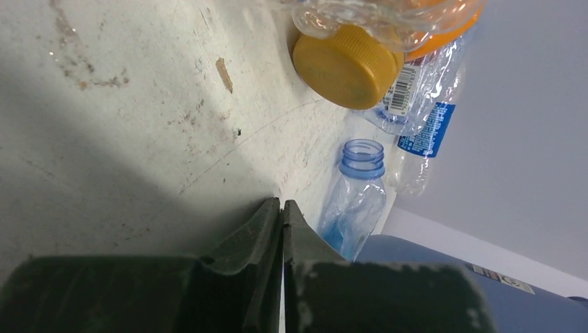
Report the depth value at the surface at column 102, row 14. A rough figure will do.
approximately 2 inches
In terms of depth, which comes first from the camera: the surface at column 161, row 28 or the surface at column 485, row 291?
the surface at column 161, row 28
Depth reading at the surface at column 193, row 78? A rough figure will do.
approximately 3 inches
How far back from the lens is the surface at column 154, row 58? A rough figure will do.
approximately 3 inches
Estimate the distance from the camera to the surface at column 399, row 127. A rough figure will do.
approximately 8 inches
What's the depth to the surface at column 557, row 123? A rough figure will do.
approximately 17 inches
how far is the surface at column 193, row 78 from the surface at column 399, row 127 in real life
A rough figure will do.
approximately 6 inches
